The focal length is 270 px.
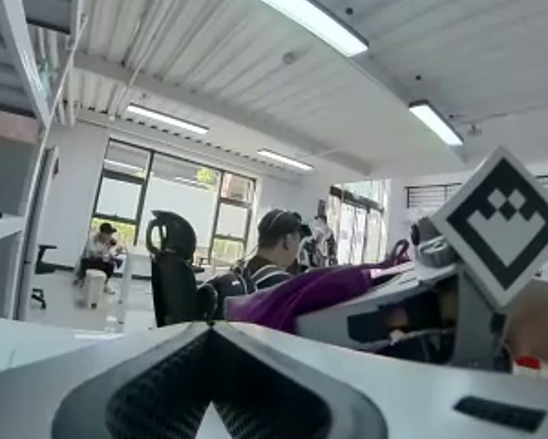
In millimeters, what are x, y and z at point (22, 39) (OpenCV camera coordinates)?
(-493, -368, 339)

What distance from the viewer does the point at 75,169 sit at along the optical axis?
3505mm

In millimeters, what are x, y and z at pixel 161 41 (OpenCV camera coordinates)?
(-1075, -1827, 2300)

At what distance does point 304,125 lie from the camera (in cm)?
400.2

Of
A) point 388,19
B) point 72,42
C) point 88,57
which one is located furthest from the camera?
point 88,57

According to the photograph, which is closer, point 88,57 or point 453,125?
point 88,57

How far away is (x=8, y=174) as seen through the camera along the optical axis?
4.116 ft

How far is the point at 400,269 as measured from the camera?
216 millimetres

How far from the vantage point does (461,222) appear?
0.148 metres

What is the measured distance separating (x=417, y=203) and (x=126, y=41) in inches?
189.87

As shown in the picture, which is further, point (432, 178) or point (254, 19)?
point (432, 178)

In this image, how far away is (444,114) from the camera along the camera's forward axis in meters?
3.197

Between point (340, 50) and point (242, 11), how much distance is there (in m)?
0.908

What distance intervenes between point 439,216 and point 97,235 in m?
4.133

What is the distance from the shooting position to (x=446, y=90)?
273.2 cm

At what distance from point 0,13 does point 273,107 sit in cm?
357.9

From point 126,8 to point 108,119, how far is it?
2.291 meters

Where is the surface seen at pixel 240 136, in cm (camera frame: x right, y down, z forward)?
(-49.1, -127.7, 409.1)

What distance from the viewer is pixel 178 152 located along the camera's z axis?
4.153 meters

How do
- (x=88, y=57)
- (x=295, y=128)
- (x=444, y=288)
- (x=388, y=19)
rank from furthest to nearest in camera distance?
(x=295, y=128) > (x=88, y=57) > (x=388, y=19) > (x=444, y=288)

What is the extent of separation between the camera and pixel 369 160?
4.994 meters

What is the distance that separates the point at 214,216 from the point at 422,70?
3.459 m

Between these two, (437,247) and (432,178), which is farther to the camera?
(432,178)
